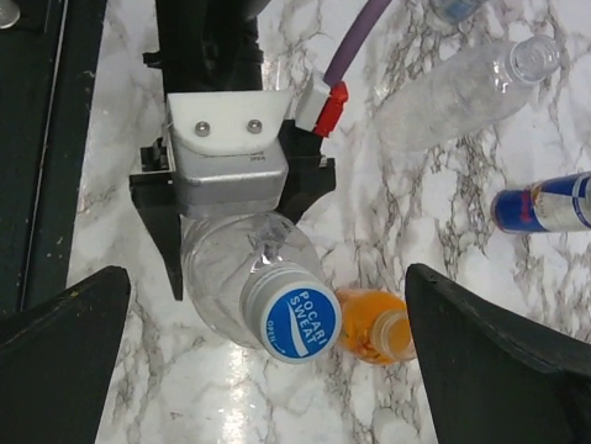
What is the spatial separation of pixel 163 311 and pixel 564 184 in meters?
0.381

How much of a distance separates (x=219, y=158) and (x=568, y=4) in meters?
0.584

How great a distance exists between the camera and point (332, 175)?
255mm

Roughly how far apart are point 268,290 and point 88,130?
35.2 centimetres

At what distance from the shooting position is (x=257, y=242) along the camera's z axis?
20.3 centimetres

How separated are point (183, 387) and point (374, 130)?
0.318 m

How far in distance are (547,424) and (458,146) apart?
49.4 cm

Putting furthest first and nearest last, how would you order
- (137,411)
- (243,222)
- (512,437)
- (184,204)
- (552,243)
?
(552,243) → (137,411) → (243,222) → (184,204) → (512,437)

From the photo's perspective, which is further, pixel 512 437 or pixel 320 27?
pixel 320 27

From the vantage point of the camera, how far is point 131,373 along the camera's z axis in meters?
0.438

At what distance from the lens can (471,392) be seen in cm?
9.7

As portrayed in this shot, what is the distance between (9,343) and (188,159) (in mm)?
100

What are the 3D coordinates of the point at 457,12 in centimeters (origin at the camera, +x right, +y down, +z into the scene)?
(17.2, -22.4, 51.4)

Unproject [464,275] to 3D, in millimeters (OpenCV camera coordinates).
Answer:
(180, 57, 522)

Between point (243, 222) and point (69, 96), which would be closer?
point (243, 222)

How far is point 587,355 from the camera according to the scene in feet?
0.257

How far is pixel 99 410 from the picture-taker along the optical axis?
126 millimetres

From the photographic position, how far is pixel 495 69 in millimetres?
338

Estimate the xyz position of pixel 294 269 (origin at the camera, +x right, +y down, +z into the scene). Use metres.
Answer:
(-0.001, 0.017, 0.180)

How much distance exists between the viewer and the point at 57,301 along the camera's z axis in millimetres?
112

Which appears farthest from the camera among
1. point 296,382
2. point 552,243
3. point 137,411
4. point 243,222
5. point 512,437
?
point 552,243

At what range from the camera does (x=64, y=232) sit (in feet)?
1.432

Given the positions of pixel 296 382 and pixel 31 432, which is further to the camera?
pixel 296 382
